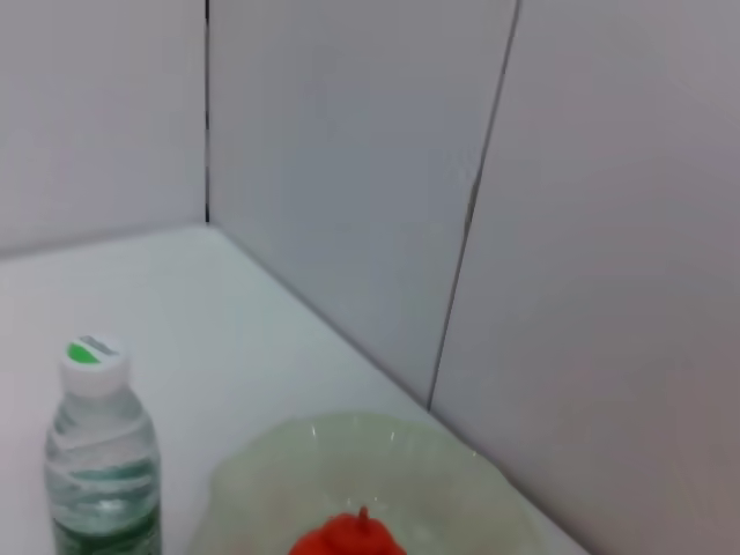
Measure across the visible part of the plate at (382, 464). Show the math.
Actual size: about 19.6 cm
Edges: (211, 483), (509, 483)
Size in the image = 509 - 211 = 298 px
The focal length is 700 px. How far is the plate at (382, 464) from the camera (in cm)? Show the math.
Depth = focal length * actual size / size in the image = 700 * 19.6 / 298 = 46.0 cm
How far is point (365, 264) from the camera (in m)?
0.63
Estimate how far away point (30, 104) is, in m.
0.68
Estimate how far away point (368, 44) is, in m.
0.56
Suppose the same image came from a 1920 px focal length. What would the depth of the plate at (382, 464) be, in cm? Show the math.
Depth = focal length * actual size / size in the image = 1920 * 19.6 / 298 = 126.3 cm
